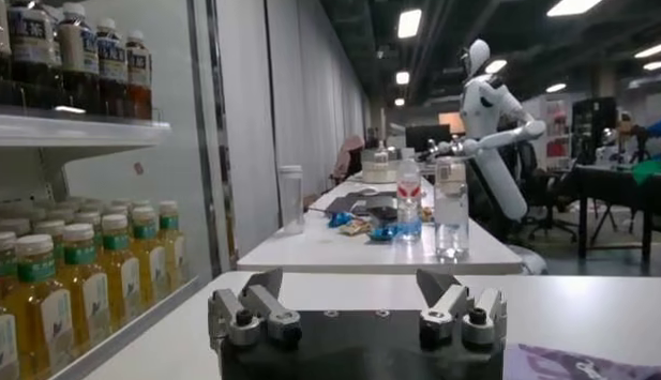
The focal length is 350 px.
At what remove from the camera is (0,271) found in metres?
0.457

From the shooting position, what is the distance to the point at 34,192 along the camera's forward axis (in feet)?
2.636

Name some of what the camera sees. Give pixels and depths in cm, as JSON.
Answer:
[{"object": "shirt", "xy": [585, 366], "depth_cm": 33.2}]

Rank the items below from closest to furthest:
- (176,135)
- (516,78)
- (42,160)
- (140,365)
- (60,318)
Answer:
(140,365), (60,318), (42,160), (176,135), (516,78)

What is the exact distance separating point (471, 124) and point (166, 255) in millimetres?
1979

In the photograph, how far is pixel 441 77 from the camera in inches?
258.37

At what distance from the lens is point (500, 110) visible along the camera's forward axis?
2.051 metres

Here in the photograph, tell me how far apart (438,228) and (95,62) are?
2.362 feet

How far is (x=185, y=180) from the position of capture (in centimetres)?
187.7

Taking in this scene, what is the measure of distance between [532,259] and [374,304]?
207.0cm

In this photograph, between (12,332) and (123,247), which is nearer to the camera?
(12,332)

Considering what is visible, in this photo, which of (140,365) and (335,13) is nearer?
(140,365)

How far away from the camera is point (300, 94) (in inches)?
160.97

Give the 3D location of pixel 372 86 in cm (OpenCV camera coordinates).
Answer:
(83.7, -207.5, 708.9)

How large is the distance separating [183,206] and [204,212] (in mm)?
199

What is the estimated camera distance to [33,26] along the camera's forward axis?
51.8 cm

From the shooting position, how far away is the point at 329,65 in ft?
19.019

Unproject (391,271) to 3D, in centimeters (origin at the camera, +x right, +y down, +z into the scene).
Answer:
(12.2, 16.2, 70.5)
